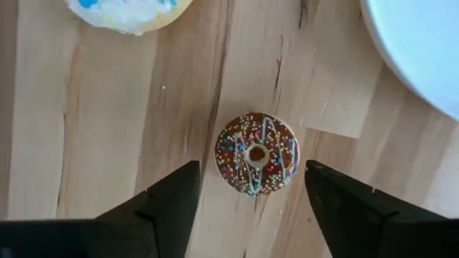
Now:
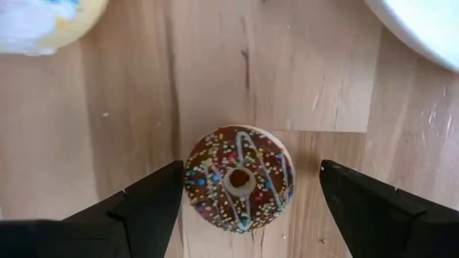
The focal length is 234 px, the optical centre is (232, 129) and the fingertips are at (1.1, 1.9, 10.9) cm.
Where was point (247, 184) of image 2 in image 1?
[262, 160]
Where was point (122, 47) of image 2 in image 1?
[189, 40]
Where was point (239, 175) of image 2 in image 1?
[257, 151]
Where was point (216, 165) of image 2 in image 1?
[244, 138]
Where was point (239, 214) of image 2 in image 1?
[253, 179]
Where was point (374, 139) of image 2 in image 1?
[364, 145]
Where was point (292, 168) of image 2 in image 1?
[299, 152]
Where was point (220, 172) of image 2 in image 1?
[245, 144]
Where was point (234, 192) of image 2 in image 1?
[251, 163]
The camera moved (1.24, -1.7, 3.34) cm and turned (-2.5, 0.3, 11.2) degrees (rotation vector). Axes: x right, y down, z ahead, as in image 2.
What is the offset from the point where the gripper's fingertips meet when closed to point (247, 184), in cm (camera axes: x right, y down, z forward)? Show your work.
Match in image 1: (262, 160)
Lens distortion: small
Without the rotation = (262, 160) rotated by (2.5, -0.3, -11.2) degrees = (265, 143)
Shift in y = 143 - 184 = -41 px
Pixels from centre = 143 - 129 = 14 px
Depth = (focal length * move down - pixels from centre * move ahead) / shift = (234 * (-1.7) - 14 * 3.34) / (-41) = (-397.8 - 46.76) / (-41) = -444.56 / (-41) = 10.8 cm
Right of the camera = (x - centre x) * depth / focal length = (247 - 232) * 10.8 / 234 = 0.7 cm
Down from the camera = (y - centre y) * depth / focal length = (184 - 129) * 10.8 / 234 = 2.5 cm
Offset = (right, down, depth) - fingertips = (0.7, 2.5, 10.8) - (1.1, 1.9, 10.9) = (-0.4, 0.6, -0.1) cm
If I closed now, would that point be between the fingertips? yes
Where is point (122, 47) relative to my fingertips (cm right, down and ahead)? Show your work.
Match in image 1: (189, 40)
Lens distortion: small
Without the rotation = (189, 40) rotated by (2.5, -0.3, -11.2) degrees = (169, 38)
Shift in x = 169 - 122 = 47 px
Pixels from centre = 169 - 232 = -63 px
Depth = (focal length * move right - pixels from centre * move ahead) / shift = (234 * 1.24 - (-63) * 3.34) / 47 = (290.16 - (-210.42)) / 47 = 500.58 / 47 = 10.7 cm
Right of the camera = (x - centre x) * depth / focal length = (122 - 232) * 10.7 / 234 = -5.0 cm
Down from the camera = (y - centre y) * depth / focal length = (47 - 129) * 10.7 / 234 = -3.7 cm
Offset = (right, down, depth) - fingertips = (-5.0, -3.7, 10.7) - (1.1, 1.9, 10.9) = (-6.1, -5.6, -0.2) cm
If I closed now, would that point be between the fingertips? no
